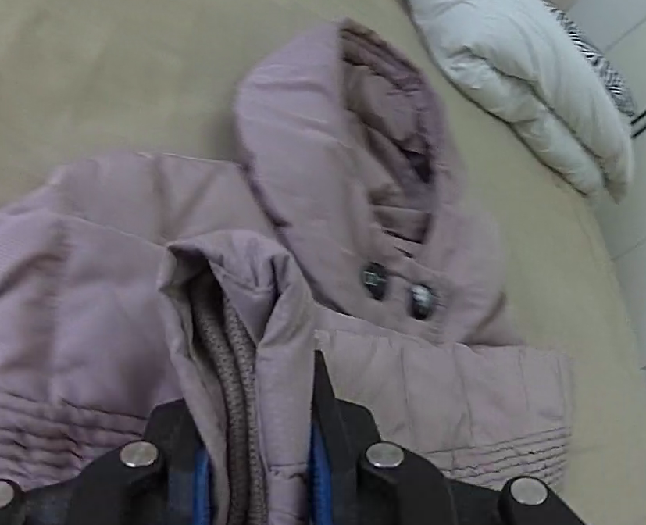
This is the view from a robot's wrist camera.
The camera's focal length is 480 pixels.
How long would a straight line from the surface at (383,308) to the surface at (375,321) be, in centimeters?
1.3 cm.
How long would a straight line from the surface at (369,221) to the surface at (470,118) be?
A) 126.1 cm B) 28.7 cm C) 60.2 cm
C
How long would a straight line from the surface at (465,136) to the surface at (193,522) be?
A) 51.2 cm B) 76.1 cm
B
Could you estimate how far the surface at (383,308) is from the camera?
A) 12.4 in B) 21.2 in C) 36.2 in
A
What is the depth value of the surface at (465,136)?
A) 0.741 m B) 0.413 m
A
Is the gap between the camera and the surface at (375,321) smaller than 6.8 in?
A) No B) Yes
A
